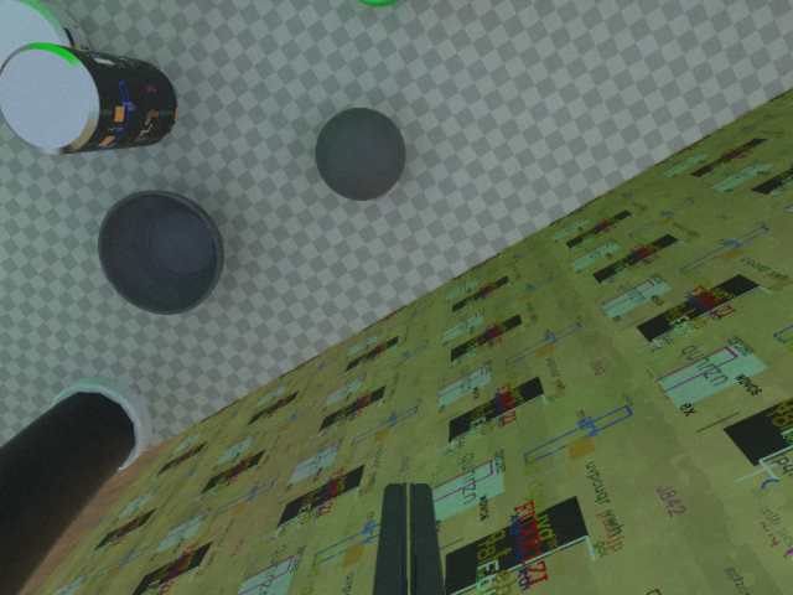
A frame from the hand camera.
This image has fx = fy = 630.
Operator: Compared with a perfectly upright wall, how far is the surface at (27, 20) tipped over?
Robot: 90°
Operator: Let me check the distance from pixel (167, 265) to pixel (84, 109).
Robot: 17.3 cm
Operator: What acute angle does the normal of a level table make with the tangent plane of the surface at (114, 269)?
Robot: 12°
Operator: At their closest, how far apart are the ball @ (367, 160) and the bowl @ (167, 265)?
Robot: 9.1 cm
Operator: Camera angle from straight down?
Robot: 17°
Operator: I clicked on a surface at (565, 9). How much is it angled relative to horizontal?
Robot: 0°
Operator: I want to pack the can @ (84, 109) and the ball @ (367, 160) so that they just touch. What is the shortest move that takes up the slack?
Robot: 11.9 cm
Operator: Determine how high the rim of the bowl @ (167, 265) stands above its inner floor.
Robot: 4.4 cm
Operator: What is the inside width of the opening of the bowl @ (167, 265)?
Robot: 9.2 cm
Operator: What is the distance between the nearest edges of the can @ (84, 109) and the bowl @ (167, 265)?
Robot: 3.3 cm
